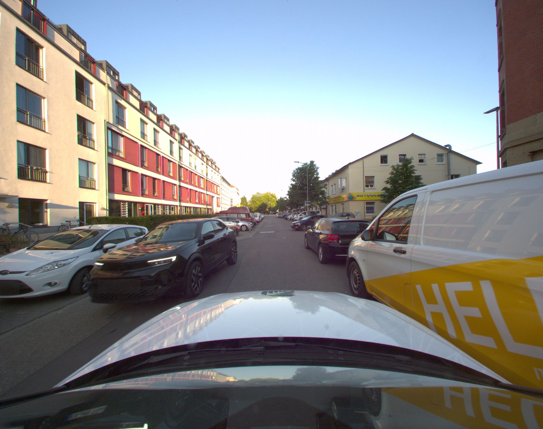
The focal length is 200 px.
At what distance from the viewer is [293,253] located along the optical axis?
7899 millimetres

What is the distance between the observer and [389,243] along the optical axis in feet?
8.67

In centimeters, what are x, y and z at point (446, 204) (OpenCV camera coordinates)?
(160, -8, 189)

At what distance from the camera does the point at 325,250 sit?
5852mm

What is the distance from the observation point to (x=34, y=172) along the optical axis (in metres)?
13.6

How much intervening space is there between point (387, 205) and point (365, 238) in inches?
22.9

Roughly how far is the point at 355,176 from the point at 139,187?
27.4m

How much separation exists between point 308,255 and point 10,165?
18.3 meters

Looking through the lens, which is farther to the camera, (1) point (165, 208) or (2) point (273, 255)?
(1) point (165, 208)

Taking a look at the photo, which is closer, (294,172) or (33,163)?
(33,163)

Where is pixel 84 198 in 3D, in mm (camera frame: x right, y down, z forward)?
(-15961, -1208, 16997)

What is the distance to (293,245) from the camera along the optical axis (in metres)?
9.77

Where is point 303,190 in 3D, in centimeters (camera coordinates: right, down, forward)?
(426, -344, 3074)

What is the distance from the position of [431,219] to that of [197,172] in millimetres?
45727

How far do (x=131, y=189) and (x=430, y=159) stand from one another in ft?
125

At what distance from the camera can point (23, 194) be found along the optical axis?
42.1 ft

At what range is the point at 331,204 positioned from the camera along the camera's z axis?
35.9 metres

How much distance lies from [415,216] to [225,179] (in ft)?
233

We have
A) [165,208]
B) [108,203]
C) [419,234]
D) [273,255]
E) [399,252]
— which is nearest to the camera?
[419,234]

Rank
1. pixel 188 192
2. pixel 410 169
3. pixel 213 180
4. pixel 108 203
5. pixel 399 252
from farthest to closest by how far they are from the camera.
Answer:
pixel 213 180
pixel 188 192
pixel 410 169
pixel 108 203
pixel 399 252

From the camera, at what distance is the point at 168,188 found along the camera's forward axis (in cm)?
3118

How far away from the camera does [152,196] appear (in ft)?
88.4

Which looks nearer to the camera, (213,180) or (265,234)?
(265,234)
